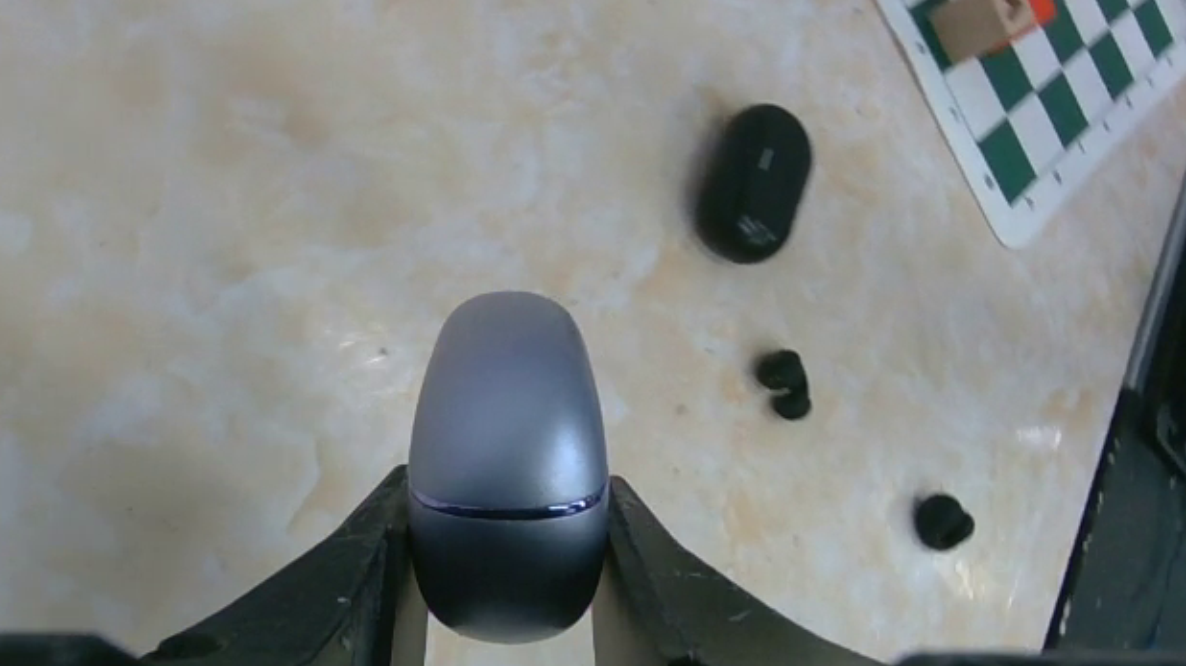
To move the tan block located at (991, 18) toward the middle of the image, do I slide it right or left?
left
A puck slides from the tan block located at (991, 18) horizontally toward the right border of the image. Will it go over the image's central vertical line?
no
